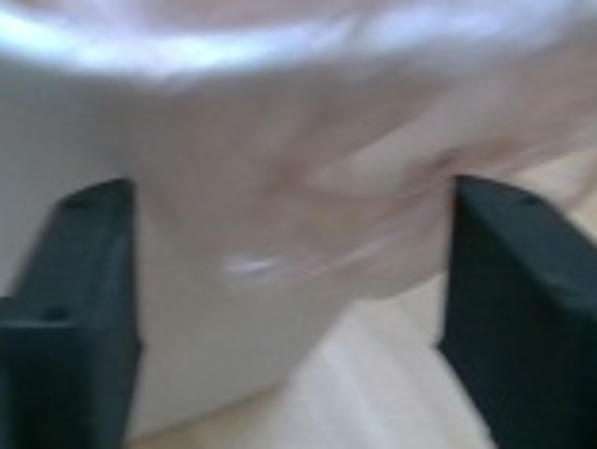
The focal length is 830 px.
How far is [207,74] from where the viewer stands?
0.080 meters

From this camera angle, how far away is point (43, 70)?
79 millimetres

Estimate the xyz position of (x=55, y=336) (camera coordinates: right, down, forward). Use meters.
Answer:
(-0.021, 0.010, 0.071)

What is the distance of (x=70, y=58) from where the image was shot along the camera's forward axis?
0.078 m

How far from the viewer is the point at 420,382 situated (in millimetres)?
248

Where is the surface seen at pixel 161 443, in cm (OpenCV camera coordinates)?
(-3.6, 5.7, 21.8)

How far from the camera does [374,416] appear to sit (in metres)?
0.238

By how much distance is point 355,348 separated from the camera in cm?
24.9

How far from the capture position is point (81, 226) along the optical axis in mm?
88

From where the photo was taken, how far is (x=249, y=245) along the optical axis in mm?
112

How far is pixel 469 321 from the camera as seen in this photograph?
0.318ft

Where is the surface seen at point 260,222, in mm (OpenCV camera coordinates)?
(-5, 0, 105)
